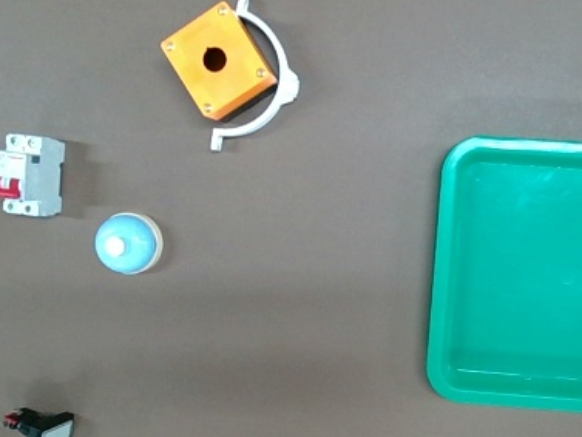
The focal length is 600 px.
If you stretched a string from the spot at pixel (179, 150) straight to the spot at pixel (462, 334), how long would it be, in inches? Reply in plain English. The Euclidean distance from the spot at pixel (179, 150) to the spot at pixel (462, 334) measures 13.7 inches.
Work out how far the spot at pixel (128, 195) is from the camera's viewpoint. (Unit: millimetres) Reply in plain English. From the lens, the spot at pixel (128, 195) is about 653 millimetres away.
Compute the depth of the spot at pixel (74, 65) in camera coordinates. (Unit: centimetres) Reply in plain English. The camera sees the spot at pixel (74, 65) at a depth of 65.4 centimetres.
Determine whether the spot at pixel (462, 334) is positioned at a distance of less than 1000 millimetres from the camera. Yes.
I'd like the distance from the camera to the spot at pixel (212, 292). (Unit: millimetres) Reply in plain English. In this image, the depth of the spot at pixel (212, 292) is roughly 642 millimetres.
